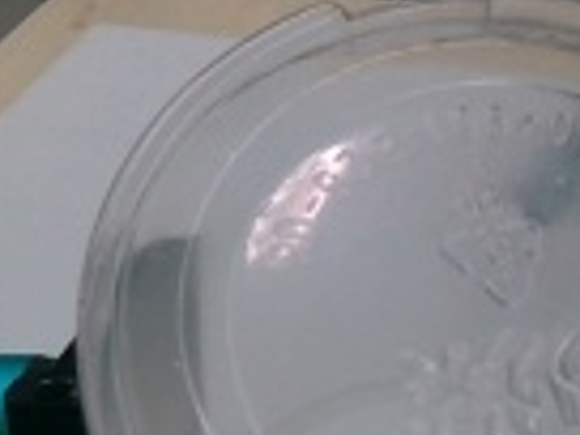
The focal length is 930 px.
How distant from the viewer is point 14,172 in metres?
0.561

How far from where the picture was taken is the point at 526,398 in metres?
0.080

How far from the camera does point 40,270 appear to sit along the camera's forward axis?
0.488m

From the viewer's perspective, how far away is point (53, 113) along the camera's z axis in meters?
0.611

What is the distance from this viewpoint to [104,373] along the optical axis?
85 mm

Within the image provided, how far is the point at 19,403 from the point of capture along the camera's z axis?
8.6 centimetres

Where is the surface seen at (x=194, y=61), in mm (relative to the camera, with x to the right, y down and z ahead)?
(-64, -106, 654)

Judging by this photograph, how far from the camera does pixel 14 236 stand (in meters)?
0.511

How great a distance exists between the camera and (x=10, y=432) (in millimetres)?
86

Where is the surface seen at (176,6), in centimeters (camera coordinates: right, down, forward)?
(-8.4, -15.9, 72.5)
